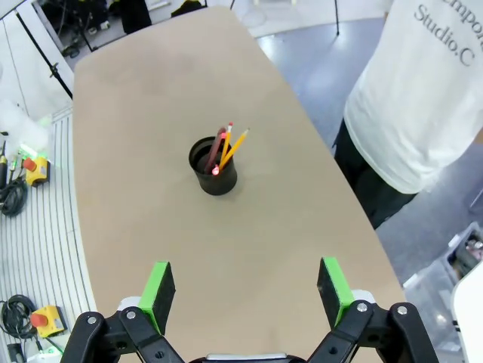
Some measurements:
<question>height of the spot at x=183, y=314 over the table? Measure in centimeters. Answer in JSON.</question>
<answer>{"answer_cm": 0.0}</answer>
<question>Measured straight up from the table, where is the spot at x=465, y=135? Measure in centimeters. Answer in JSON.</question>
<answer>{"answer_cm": 13.8}</answer>
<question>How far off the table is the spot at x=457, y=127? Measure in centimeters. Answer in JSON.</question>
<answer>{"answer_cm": 15.1}</answer>
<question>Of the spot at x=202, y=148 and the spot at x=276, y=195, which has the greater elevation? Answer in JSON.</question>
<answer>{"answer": "spot at x=202, y=148"}</answer>
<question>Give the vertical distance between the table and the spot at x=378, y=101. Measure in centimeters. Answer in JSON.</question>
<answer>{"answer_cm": 5.9}</answer>
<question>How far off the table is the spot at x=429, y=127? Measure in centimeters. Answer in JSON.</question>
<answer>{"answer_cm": 11.1}</answer>
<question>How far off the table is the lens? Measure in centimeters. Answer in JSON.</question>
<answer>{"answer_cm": 52.6}</answer>
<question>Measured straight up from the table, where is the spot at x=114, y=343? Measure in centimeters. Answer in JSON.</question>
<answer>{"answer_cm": 42.6}</answer>
